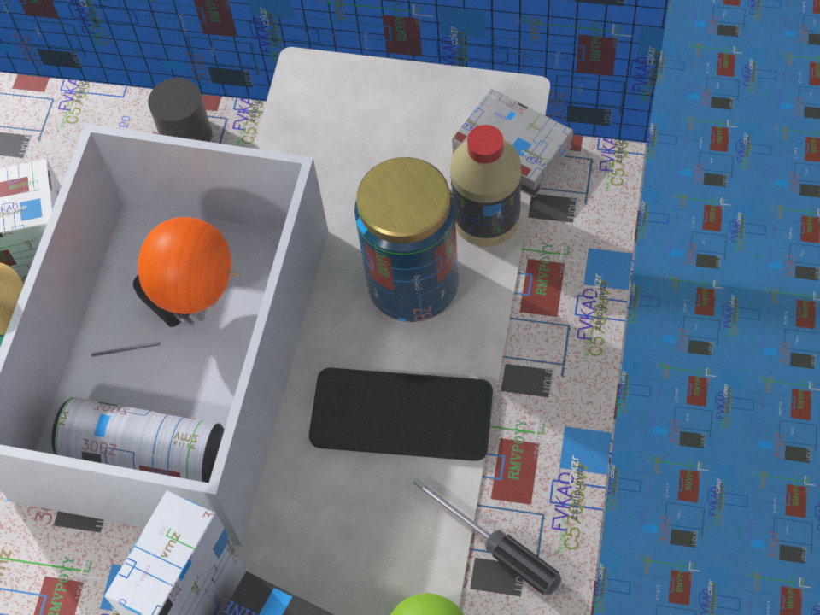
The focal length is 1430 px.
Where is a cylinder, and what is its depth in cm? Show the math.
Position in the image: (179, 110)
Edge pixels: (154, 121), (204, 105)
Apparent size = √((204 - 154)² + (121 - 105)²) = 52 px
Physical size ≈ 4.7 cm
Depth = focal length · physical size / apparent size = 1430 · 4.7 / 52 = 129.2 cm
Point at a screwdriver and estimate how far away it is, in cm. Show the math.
Position in the image: (508, 551)
Edge pixels: (414, 481), (556, 587)
Apparent size = √((556 - 414)² + (587 - 481)²) = 177 px
Physical size ≈ 14.3 cm
Depth = focal length · physical size / apparent size = 1430 · 14.3 / 177 = 115.5 cm
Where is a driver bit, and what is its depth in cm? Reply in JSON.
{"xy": [125, 349], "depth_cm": 123.7}
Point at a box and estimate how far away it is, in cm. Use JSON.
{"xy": [524, 133], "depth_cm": 129.1}
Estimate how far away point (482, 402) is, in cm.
119.1
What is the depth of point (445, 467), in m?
1.18
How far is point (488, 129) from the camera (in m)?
1.18
